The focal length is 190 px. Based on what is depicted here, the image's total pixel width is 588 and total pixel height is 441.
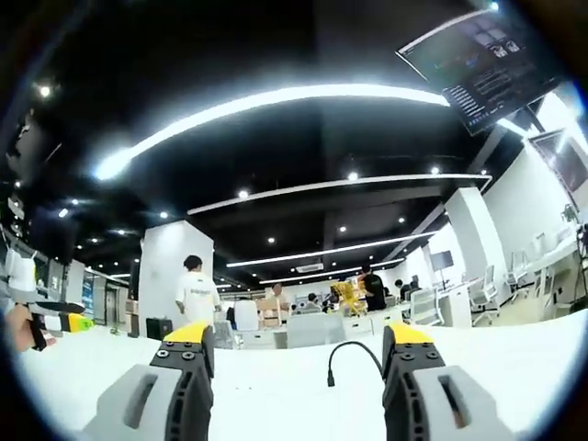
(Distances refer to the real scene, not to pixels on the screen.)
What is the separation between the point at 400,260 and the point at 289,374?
619.5 centimetres

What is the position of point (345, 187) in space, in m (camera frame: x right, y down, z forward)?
(0.878, -0.823, 3.353)

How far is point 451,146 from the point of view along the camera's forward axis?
2307 mm

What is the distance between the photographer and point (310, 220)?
4301mm

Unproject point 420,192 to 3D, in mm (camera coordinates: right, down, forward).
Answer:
(2516, -842, 3333)

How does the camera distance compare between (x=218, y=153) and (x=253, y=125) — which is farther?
(x=218, y=153)

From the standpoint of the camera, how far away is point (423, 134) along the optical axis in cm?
218.0

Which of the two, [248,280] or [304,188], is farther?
[248,280]

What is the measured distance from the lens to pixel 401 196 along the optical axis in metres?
3.360

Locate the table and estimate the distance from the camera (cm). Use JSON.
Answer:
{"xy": [285, 395], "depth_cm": 31.4}

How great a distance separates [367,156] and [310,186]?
99.8 cm

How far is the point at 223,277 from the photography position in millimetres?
5179

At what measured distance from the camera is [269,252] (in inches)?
219.50

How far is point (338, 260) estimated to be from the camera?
5615 millimetres

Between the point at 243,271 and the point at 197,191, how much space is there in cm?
297.2

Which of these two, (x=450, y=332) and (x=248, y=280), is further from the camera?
(x=248, y=280)

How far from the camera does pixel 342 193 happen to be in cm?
344.1

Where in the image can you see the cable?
[349, 343]

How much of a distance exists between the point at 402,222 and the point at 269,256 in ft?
13.017
